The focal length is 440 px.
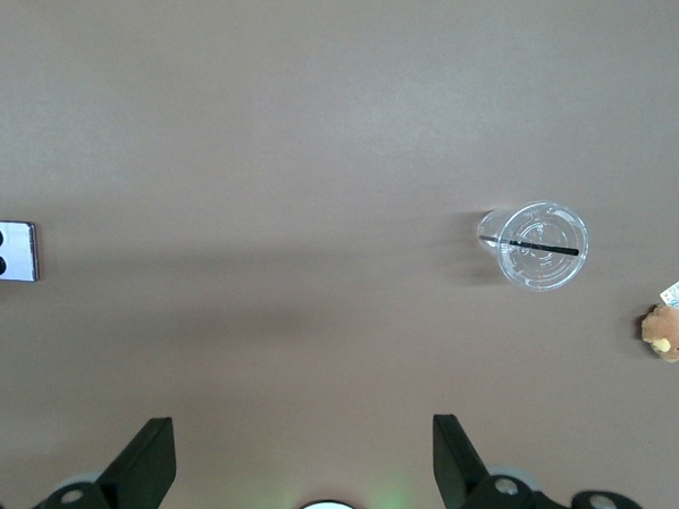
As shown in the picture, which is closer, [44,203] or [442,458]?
[442,458]

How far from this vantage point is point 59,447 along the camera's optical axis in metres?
0.684

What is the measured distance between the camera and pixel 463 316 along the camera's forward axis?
63.6 centimetres

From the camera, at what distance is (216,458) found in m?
0.682

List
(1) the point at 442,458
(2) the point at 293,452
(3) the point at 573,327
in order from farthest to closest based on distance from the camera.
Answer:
(2) the point at 293,452 → (3) the point at 573,327 → (1) the point at 442,458

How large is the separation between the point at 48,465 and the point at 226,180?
21.64 inches

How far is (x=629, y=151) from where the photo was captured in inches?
23.33

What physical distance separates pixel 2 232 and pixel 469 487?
0.718 metres

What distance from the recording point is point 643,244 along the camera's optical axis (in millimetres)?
613

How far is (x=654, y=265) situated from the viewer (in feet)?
2.027

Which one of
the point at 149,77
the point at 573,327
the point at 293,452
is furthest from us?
the point at 293,452

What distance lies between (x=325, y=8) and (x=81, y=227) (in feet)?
1.487

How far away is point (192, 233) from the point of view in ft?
2.040

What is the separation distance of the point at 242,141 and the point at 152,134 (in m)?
0.124

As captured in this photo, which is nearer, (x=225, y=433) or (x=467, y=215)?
(x=467, y=215)

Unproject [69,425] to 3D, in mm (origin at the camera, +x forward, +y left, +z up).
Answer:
(677, 427, -270)

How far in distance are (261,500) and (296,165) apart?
0.530 m

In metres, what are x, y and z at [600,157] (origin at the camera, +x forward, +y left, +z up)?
(0.595, -0.351, 0.131)

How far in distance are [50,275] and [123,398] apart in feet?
0.704

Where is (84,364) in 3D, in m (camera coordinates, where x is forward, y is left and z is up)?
(0.659, 0.390, -0.168)

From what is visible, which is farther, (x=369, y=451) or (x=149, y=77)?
(x=369, y=451)

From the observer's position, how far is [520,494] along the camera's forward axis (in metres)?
0.100

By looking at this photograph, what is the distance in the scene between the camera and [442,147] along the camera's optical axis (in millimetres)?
596
